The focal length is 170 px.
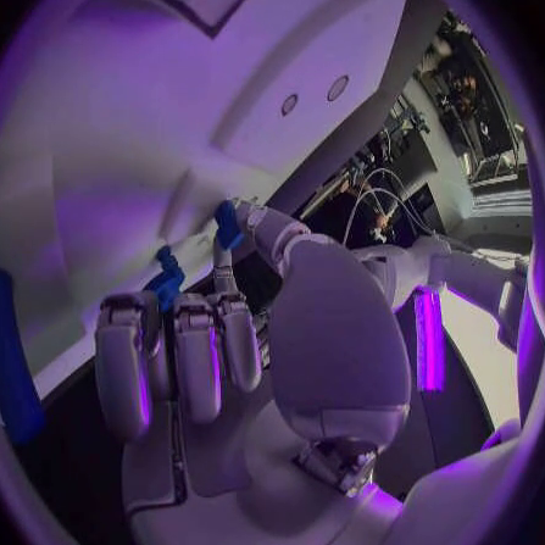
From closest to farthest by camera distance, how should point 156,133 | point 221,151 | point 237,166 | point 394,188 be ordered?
point 156,133
point 221,151
point 237,166
point 394,188

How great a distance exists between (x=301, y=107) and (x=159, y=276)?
16.9 centimetres

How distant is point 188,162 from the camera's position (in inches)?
2.81

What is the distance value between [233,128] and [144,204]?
0.056 metres

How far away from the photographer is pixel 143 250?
9.3cm

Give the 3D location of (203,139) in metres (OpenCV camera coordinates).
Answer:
(-0.033, -0.053, 0.067)

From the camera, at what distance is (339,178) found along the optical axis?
51.24 inches

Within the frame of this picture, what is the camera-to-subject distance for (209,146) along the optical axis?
74 mm

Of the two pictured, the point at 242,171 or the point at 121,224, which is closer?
the point at 121,224

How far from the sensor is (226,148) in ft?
0.258

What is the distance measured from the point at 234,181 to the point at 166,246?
70mm

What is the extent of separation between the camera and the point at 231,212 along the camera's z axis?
11.8cm

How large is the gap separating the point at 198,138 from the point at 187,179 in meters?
0.021

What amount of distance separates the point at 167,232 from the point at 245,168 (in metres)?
0.068

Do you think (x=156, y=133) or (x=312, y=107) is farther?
(x=312, y=107)

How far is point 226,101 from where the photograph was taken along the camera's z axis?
0.059 meters

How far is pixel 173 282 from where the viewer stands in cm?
15.3

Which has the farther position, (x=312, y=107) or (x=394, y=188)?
(x=394, y=188)

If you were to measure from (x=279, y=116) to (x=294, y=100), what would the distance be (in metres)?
0.012

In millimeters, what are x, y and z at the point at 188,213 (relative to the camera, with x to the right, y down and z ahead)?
(-56, -32, 99)

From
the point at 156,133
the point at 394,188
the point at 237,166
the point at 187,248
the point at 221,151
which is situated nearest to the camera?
the point at 156,133

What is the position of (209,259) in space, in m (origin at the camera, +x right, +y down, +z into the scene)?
(-0.101, -0.018, 0.250)

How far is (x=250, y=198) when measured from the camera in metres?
0.160
